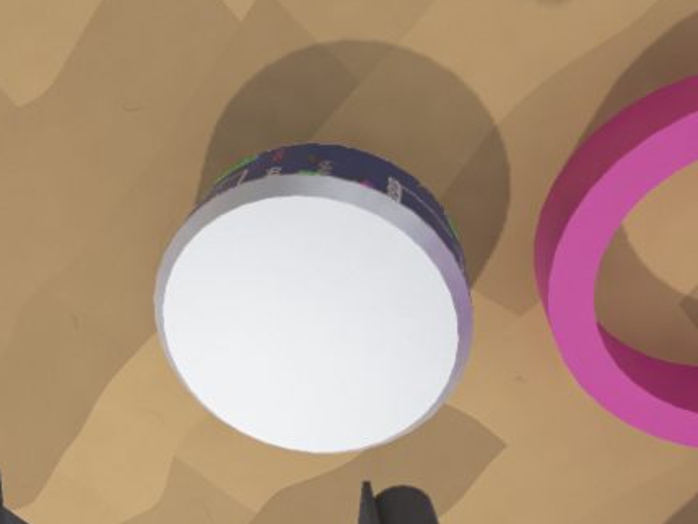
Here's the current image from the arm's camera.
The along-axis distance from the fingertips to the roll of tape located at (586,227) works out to 6.0 cm.
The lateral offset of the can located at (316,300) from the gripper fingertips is 2.8 cm to the right.
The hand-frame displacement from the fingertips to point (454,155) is 6.7 cm to the right, 4.4 cm up and 8.9 cm forward.
